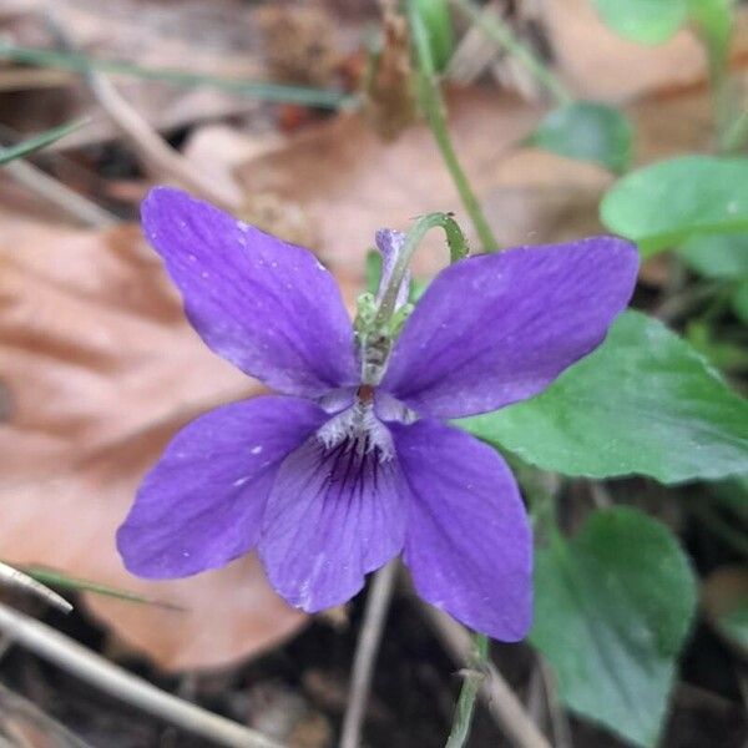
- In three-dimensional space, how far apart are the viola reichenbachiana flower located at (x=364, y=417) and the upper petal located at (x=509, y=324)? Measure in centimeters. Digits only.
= 0.8
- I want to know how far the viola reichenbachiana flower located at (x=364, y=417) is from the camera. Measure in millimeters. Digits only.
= 74
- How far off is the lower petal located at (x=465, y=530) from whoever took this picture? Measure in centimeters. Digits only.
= 7.0
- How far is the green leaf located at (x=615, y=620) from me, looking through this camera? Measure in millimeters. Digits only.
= 90
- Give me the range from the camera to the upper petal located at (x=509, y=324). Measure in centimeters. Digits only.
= 6.8
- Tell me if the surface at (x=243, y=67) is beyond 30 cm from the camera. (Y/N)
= N
